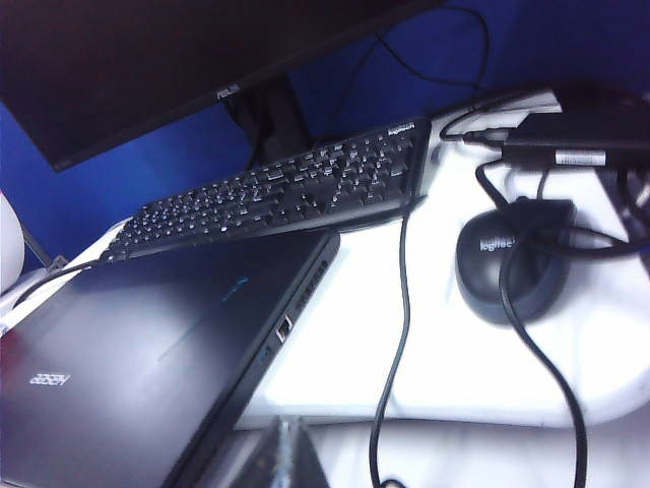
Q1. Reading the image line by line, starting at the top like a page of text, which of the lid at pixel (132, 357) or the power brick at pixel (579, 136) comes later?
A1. the lid

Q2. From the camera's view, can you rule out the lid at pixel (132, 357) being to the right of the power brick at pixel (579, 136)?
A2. yes

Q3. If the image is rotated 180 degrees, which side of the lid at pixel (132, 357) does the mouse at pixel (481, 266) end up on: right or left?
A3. left

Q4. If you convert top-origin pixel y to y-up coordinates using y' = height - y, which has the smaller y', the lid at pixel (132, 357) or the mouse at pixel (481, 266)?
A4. the lid

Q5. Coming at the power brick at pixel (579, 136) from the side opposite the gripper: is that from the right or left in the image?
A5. right

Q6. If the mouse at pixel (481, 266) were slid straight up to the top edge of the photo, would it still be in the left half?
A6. no

